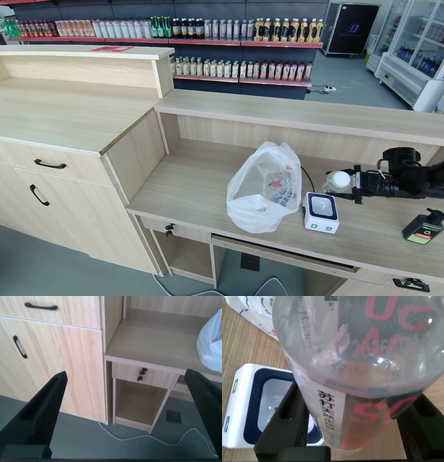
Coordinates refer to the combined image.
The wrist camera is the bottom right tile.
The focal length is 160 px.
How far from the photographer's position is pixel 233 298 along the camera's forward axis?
23.1 centimetres

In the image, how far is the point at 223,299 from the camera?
0.226m

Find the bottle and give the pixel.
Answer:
[375,353]

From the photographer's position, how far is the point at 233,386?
212mm

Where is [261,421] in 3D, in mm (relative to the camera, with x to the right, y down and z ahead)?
(-94, 56, 213)

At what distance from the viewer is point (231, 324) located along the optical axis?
225 millimetres

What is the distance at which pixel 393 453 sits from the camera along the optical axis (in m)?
0.350

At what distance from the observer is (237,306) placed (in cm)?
23.1

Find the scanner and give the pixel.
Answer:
[259,412]

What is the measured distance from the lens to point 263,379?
222mm

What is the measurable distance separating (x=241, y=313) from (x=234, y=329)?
0.026 meters

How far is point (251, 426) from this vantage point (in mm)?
201

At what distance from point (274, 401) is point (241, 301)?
0.152m

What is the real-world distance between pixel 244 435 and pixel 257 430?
0.068ft

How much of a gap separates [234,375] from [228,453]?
3.89 inches

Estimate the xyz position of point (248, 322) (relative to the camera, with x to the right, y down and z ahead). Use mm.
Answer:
(-125, -85, 239)
